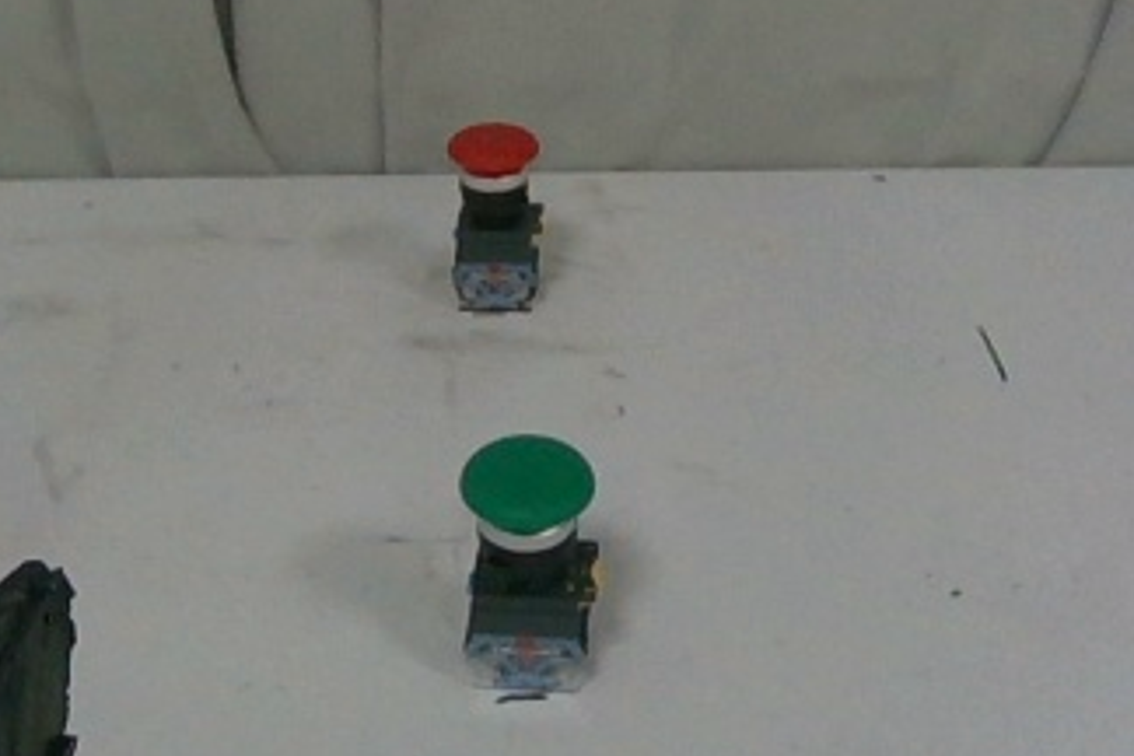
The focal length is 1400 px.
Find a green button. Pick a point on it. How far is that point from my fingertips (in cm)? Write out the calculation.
Where the fingertips would meet: pixel (580, 568), depth ≈ 10.0 cm
Green button: pixel (526, 484), depth ≈ 39.5 cm
Forward = object depth - fingertip depth = 39.5 - 10.0 = 29.5 cm
Right of the fingertips ≈ 0.8 cm
Down from the fingertips ≈ 4.2 cm
Straight-line distance = sqrt(forward^2 + right^2 + down^2) = sqrt(29.5^2 + 0.8^2 + 4.2^2) = 29.8 cm
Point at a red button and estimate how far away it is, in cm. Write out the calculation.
Location: (495, 148)
Edge pixels: (449, 150), (537, 150)
Size in the image = 537 - 449 = 88 px
Physical size ≈ 3.6 cm
Depth = focal length * physical size / size in the image = 1400 * 3.6 / 88 = 57.3 cm
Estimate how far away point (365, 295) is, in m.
0.620
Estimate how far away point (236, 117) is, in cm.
69.0
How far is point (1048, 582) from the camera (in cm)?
46.1
